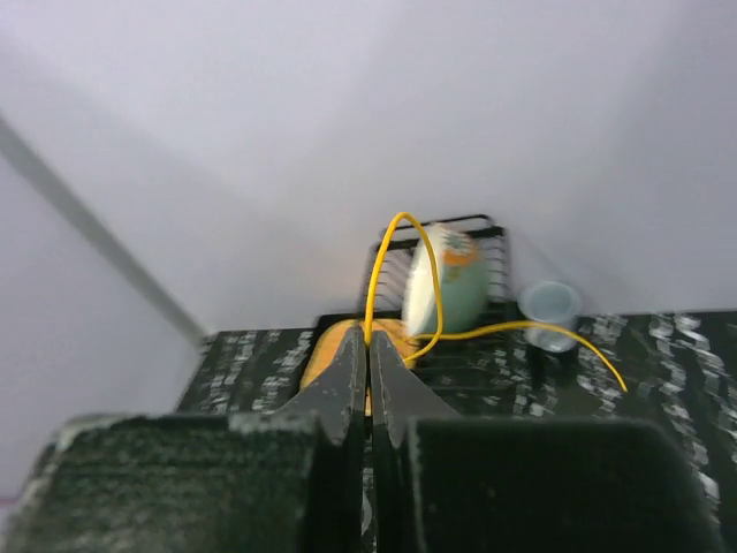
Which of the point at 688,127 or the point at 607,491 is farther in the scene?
the point at 688,127

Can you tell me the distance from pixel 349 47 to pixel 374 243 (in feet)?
1.052

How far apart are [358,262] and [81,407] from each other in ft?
1.974

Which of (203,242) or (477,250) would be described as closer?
(477,250)

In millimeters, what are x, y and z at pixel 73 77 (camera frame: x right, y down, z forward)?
(-442, -300, 656)

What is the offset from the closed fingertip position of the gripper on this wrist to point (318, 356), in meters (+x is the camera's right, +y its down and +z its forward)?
(-0.102, 0.123, 0.710)

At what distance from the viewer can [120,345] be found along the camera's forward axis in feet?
3.076

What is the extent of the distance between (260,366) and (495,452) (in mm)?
997

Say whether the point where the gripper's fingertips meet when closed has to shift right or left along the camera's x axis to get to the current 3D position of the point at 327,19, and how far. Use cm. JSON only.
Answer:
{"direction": "left", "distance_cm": 5.1}

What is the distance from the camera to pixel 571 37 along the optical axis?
0.485 meters

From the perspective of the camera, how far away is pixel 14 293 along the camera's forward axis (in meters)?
0.761

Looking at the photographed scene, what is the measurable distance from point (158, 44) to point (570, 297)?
27.65 inches

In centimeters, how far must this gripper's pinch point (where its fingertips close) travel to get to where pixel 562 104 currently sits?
51.0

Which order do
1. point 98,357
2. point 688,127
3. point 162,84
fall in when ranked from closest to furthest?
1. point 688,127
2. point 162,84
3. point 98,357

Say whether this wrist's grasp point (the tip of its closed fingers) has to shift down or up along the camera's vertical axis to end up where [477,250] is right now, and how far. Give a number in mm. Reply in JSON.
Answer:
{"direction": "up", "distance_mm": 57}

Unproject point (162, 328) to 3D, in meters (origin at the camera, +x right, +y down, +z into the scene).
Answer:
(-0.488, 0.110, 1.042)

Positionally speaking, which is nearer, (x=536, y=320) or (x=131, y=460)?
(x=131, y=460)

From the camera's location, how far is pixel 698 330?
0.707 meters

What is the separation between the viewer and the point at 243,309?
1.018 m

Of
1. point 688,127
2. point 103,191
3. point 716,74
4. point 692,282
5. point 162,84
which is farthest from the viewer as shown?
point 103,191

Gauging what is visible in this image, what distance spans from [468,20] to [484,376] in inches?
21.26

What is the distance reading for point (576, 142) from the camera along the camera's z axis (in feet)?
1.868

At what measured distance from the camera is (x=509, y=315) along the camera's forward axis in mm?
812

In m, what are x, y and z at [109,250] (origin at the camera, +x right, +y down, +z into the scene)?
(-0.536, -0.063, 0.912)

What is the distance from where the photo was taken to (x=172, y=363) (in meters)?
1.061

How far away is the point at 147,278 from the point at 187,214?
25.2cm

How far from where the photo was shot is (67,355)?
837 mm
